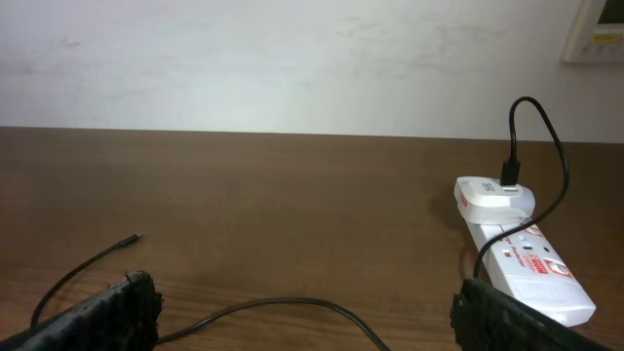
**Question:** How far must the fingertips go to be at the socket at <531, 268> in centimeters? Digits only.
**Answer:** 27.9

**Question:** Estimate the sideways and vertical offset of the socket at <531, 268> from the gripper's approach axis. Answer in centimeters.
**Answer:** 19.9 right and 12.3 down

